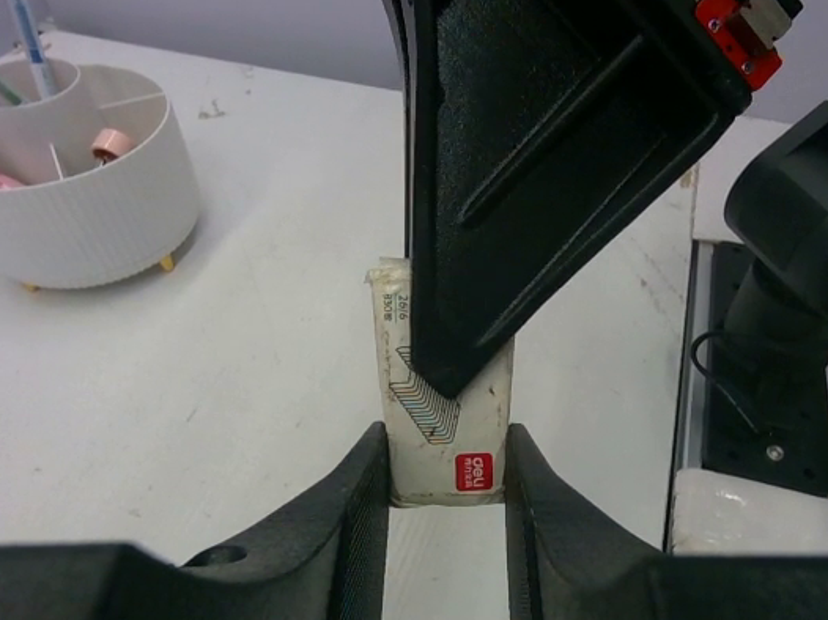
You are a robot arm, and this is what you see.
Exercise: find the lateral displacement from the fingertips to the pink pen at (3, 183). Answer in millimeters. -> Left by 268 mm
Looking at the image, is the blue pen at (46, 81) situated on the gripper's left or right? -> Left
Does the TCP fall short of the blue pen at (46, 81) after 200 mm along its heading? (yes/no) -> Yes
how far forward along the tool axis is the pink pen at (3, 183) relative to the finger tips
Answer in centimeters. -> 23.7 cm
